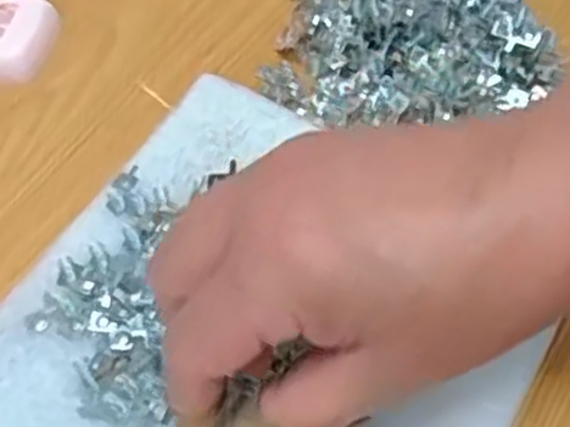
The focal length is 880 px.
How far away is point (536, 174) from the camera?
22.9cm

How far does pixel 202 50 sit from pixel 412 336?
24.9 centimetres

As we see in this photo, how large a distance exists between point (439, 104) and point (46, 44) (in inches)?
7.69

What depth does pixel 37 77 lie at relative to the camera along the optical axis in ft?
1.39

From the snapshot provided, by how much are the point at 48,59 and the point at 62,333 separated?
16.2 cm

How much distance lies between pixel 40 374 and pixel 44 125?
0.14 metres

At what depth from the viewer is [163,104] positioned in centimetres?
41.7

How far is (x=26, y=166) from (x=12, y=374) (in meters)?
0.11

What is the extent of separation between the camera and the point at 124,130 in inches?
16.03

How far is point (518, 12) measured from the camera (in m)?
0.42

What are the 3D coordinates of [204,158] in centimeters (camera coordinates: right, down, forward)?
(-3.5, -2.4, 38.0)

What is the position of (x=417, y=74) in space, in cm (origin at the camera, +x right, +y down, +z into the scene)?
(5.9, -6.2, 39.3)

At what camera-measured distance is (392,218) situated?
22.7 centimetres

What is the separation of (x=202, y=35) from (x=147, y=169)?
10.3 cm

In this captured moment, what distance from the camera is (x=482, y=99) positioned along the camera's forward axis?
391 mm

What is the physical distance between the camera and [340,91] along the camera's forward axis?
0.41 meters

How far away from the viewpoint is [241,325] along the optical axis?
0.23 metres

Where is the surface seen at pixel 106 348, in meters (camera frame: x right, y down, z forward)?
(-0.066, 0.050, 0.322)
